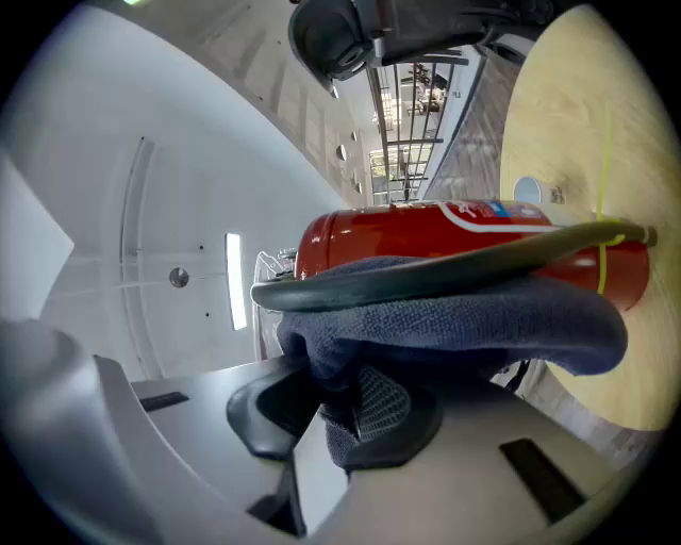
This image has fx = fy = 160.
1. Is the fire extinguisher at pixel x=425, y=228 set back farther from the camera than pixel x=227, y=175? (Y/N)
N.
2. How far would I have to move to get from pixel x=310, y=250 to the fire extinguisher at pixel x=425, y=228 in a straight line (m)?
0.084m.
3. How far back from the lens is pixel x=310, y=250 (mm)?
118mm.
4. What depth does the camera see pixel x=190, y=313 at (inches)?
72.9in.
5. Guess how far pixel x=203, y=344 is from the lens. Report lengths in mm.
1973mm.
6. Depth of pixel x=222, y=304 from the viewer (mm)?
2418mm.
